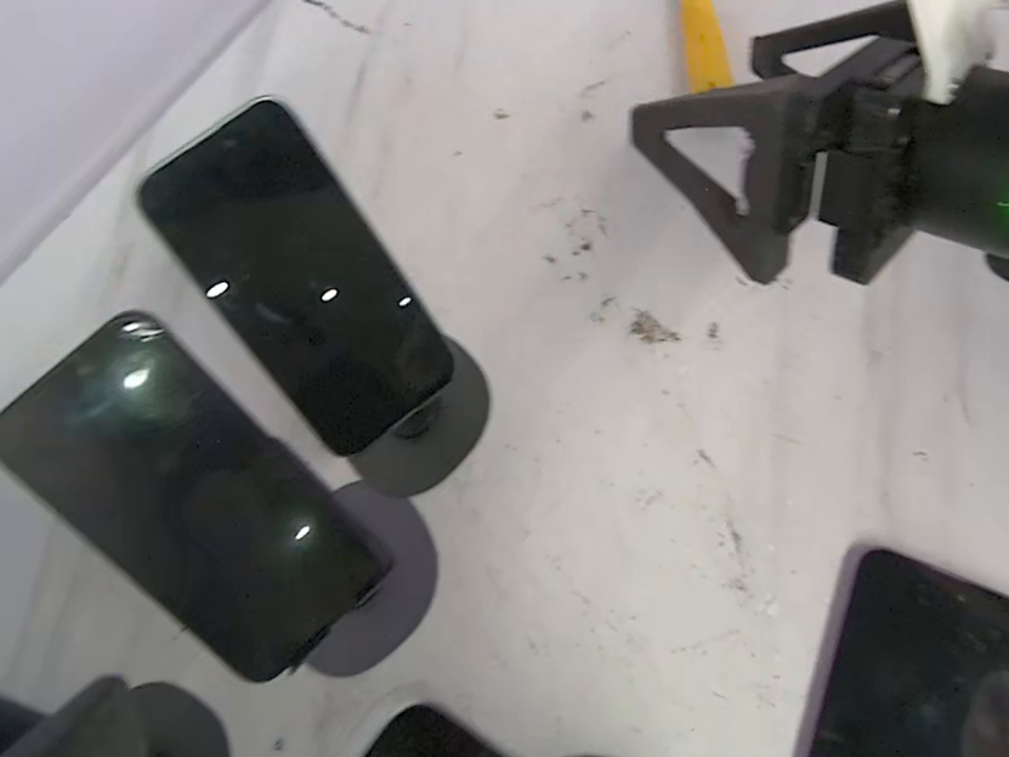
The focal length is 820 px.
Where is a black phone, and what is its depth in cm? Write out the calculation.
Position in the image: (253, 215)
Opposite edges: (200, 140), (401, 421)
Span in pixels = sqrt((401 - 200)^2 + (421 - 140)^2) = 345 px
Real span ≈ 14.3 cm
Distance from the camera = focal length * real span / span in pixels = 820 * 14.3 / 345 = 34.0 cm
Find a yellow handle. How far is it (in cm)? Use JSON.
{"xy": [697, 17], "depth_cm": 49.8}
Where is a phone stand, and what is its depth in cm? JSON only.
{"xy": [406, 463], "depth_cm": 43.1}
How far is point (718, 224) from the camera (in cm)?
29.8
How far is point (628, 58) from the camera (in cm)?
52.5
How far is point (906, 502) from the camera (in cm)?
37.5
